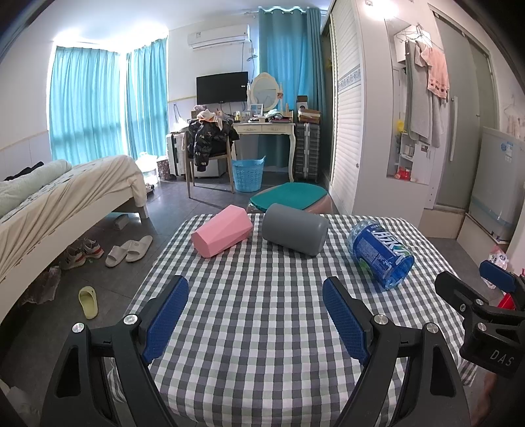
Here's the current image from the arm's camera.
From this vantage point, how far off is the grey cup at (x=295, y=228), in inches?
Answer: 12.7in
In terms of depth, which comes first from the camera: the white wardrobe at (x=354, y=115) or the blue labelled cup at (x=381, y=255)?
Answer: the blue labelled cup
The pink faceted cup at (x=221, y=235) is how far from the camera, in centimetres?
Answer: 32.8cm
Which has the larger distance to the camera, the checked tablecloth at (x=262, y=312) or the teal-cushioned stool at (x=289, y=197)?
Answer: the teal-cushioned stool
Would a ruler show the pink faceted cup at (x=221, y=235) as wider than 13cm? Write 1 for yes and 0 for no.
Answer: 0
